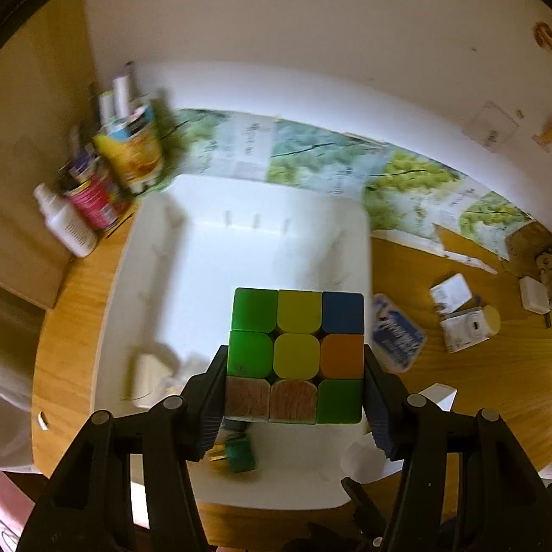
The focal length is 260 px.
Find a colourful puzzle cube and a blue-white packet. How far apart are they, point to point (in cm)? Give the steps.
Colourful puzzle cube: at (296, 357), depth ≈ 9.5 cm
Blue-white packet: at (398, 340), depth ≈ 28.2 cm
Gap across the image ≈ 12.8 cm
Depth gap = 28.2 - 9.5 = 18.7 cm
Straight-line distance = √(gap across the image² + depth gap²) = √(12.8² + 18.7²) = 22.7 cm
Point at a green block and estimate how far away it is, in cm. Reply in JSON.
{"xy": [241, 454], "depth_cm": 21.0}
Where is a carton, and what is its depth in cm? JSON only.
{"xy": [130, 149], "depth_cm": 24.8}
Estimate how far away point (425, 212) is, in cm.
40.9
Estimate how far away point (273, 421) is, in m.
0.089
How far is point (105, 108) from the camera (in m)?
0.194
